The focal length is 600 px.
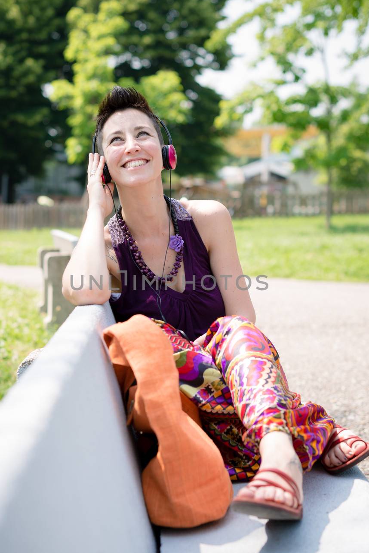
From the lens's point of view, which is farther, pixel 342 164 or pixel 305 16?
pixel 342 164

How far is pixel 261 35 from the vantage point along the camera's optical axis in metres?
16.8

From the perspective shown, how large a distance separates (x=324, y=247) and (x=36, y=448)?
42.6ft

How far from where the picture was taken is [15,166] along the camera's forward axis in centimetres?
3119

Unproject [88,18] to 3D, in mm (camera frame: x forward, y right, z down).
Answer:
(21441, -3440, -9235)

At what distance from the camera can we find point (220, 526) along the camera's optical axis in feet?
5.69

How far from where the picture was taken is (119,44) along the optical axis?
27559mm

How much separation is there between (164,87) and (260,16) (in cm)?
790

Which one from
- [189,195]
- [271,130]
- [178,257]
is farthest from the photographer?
[271,130]

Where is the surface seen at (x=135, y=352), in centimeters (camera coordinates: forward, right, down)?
(179, -15, 23)

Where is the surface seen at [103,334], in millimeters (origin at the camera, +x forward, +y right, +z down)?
(1926, -260, 188)

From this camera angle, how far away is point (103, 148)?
2.87 m

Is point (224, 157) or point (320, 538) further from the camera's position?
point (224, 157)

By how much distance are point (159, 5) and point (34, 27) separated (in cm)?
621

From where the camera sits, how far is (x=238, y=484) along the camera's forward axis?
6.58 feet

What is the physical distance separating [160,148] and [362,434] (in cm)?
213

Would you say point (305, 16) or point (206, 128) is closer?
point (305, 16)

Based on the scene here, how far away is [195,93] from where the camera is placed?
31042 mm

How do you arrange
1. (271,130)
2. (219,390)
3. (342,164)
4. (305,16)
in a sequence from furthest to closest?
1. (271,130)
2. (342,164)
3. (305,16)
4. (219,390)

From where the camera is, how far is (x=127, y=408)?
1.93 meters

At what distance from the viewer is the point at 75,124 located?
2120 centimetres

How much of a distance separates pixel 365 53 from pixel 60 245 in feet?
35.7

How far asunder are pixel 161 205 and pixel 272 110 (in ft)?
51.6
